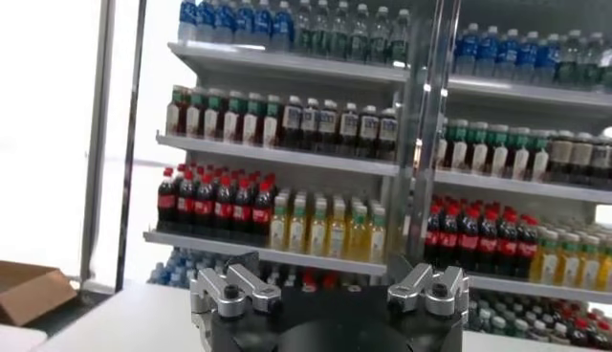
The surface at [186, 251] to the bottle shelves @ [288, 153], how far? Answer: 0.683 metres
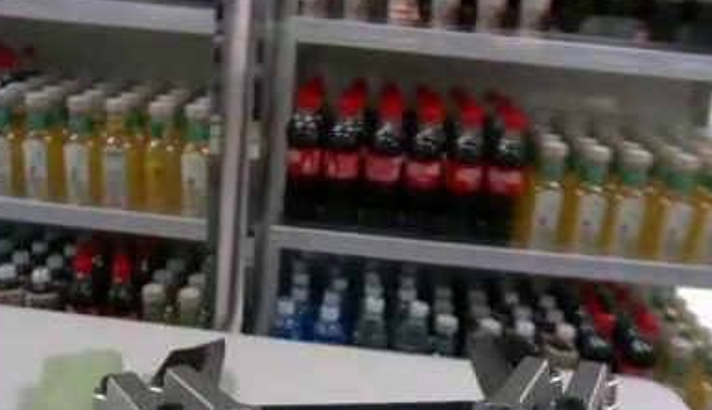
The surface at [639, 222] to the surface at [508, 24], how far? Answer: 0.410 metres
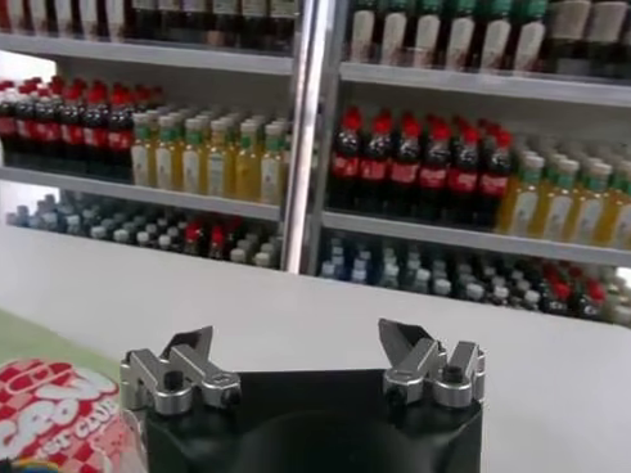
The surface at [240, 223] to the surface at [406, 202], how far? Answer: 0.512 metres
